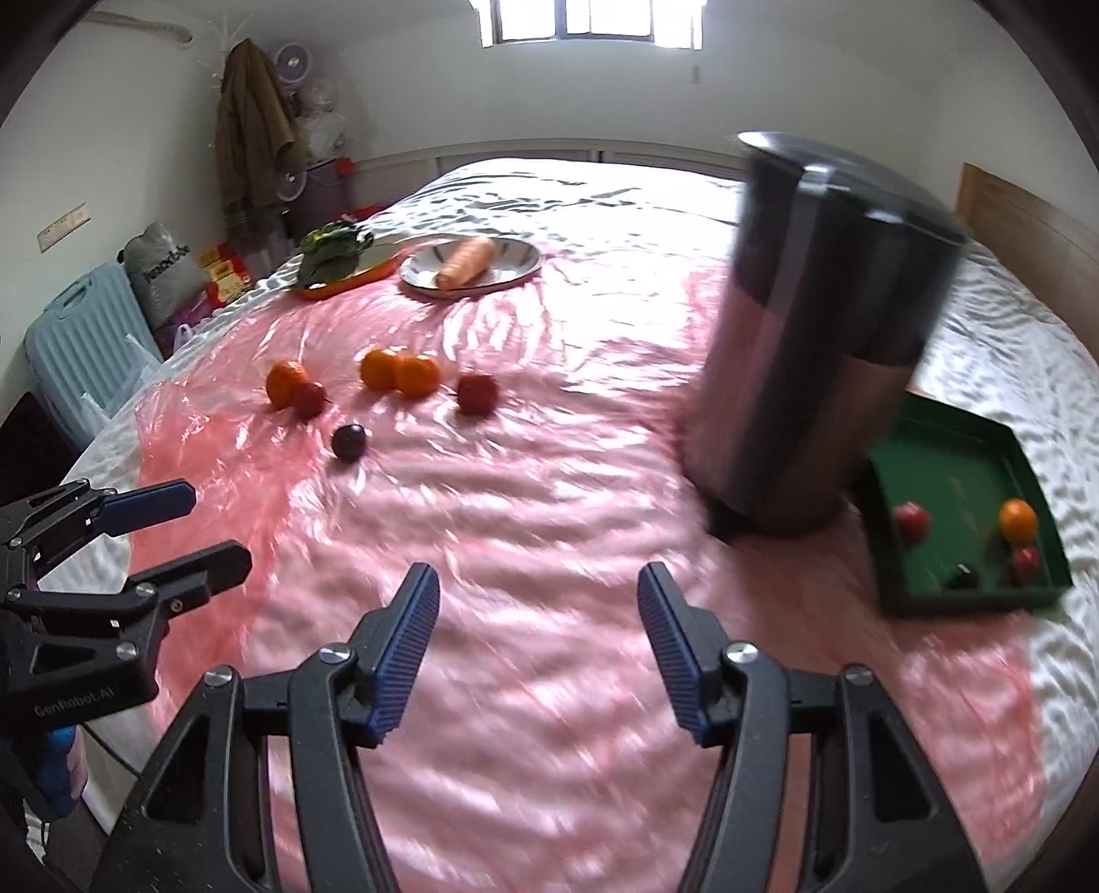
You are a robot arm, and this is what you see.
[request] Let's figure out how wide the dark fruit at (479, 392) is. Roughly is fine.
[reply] 0.03 meters
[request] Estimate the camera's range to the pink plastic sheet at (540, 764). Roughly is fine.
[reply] 0.14 meters
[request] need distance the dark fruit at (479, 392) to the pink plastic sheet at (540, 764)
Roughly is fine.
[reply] 0.25 meters
